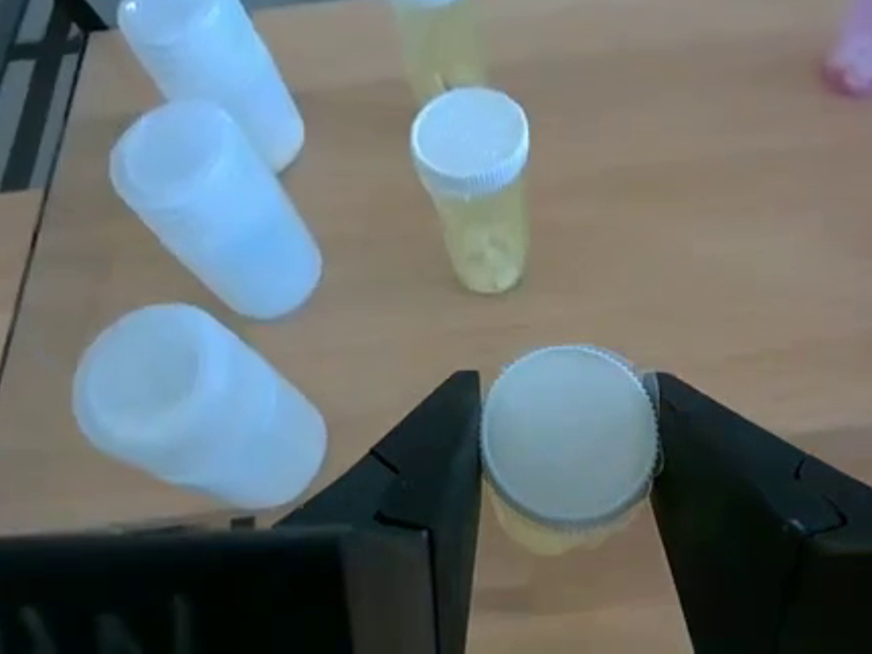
Q1. If objects are stored in an array ordered by image column, with index 0 at the left, which gets the last index: the white bottle at pixel x=189, y=410 or the pale yellow bottle at pixel x=450, y=39?
A1. the pale yellow bottle

Q2. Scanning upward from the bottom edge of the image, which of the white bottle at pixel x=189, y=410 or the pale yellow bottle at pixel x=450, y=39 do you hit first?
A2. the white bottle

Q3. If a robot cleared objects in order of distance from the camera, farthest first, would the pale yellow bottle at pixel x=450, y=39 be cleared before the white bottle at pixel x=189, y=410?
A3. yes

Q4. Interpolating halfway from the white bottle at pixel x=189, y=410 toward the pale yellow bottle at pixel x=450, y=39, is the new point to the right or left of where you started?
A4. right

Q5. If a banner gradually covered the image from the bottom up, which of the pale yellow bottle at pixel x=450, y=39 or the white bottle at pixel x=189, y=410 would be hidden first?
A5. the white bottle

